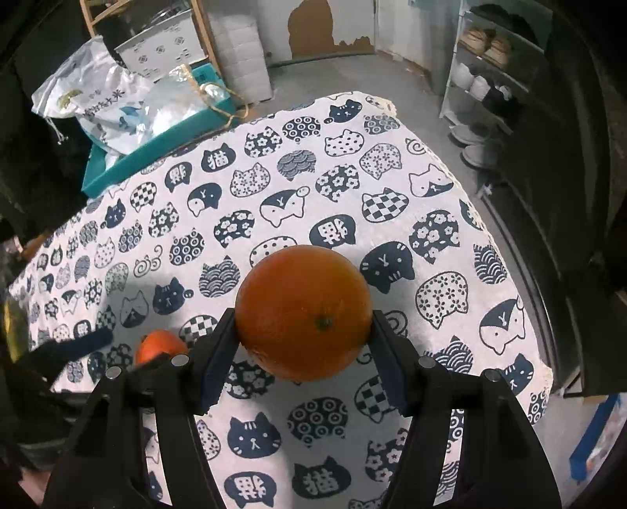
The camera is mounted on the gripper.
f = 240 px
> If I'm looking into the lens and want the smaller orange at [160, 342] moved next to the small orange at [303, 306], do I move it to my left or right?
Left.
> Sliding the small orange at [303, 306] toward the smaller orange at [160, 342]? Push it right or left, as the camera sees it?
Left.
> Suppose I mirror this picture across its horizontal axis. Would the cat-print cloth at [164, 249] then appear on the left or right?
Left.
